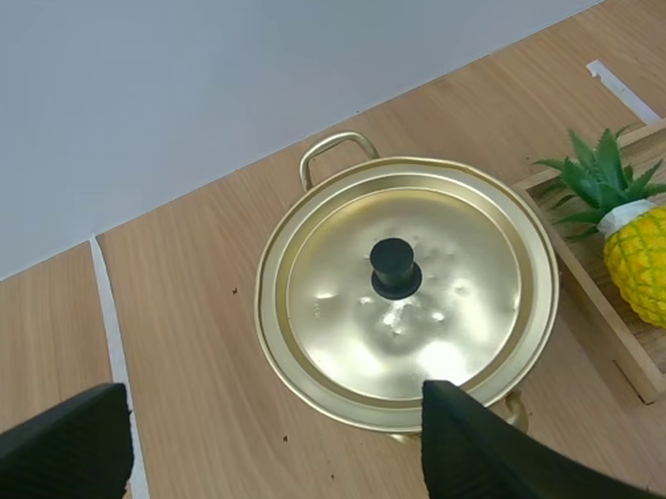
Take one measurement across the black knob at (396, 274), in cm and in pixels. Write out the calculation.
Actual size ≈ 3.3 cm
Edges: (392, 239), (399, 298)
Size in the image = √((399 − 392)² + (298 − 239)²) = 59 px
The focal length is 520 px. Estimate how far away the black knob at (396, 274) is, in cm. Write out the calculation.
Distance = focal length × actual size ÷ size in the image = 520 × 3.3 ÷ 59 = 29.1 cm
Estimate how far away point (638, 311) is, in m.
0.293
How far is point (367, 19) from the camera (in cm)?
38.5
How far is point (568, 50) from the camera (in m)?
0.436
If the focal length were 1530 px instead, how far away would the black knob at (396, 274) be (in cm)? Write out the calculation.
Distance = focal length × actual size ÷ size in the image = 1530 × 3.3 ÷ 59 = 85.6 cm
